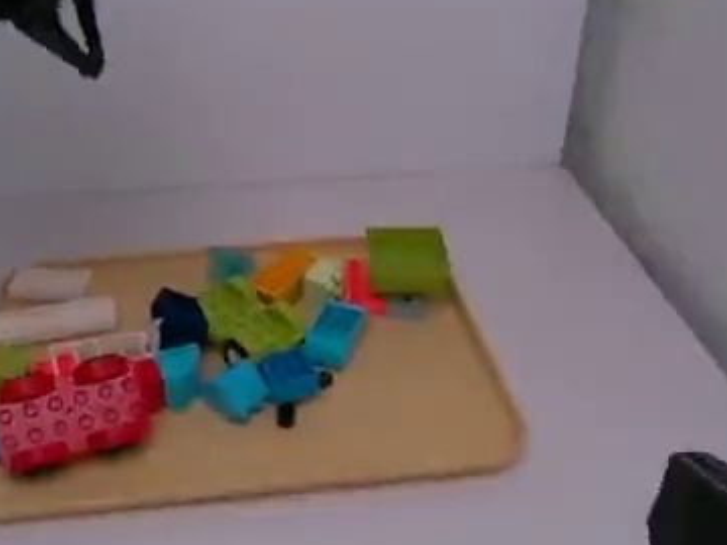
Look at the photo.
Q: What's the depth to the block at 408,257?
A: The camera is 63.8 centimeters from the block at 408,257.
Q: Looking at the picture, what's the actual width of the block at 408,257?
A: About 6.2 centimeters.
